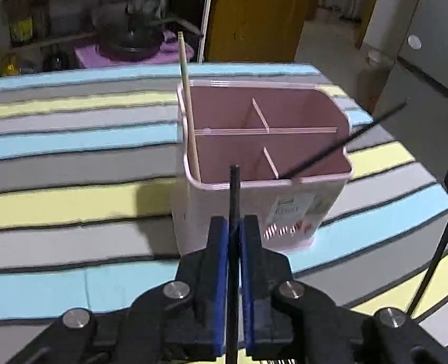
**Question:** I need to know which of point (407, 119) and the pink basket at (263, 200) is farther from the camera.
**Answer:** point (407, 119)

**Question:** I need the actual distance from the striped tabletop at (23, 200) to the pink basket at (263, 200), not the on-screen one. In centimetres, please. Number only.
**Answer:** 25.6

**Question:** the depth at point (324, 88) in centimetres? Number only.
**Answer:** 60.4

**Question:** From the camera, how far is the striped tabletop at (23, 200) in centimetres? Number only.
**Answer:** 31.1

**Question:** What distance is point (124, 265) from the camera at in centimetres? Number only.
**Answer:** 29.1

**Question:** Need depth of point (344, 98) from the camera. In centimetres, please. Number only.
**Answer:** 58.4

**Question:** Give the range difference of point (122, 137) relative to point (181, 96). In centimetres, please. Number only.
**Answer:** 14.9

**Question:** how far apart point (344, 98) and point (231, 148)
In centimetres, please. Number only.
**Answer:** 41.1

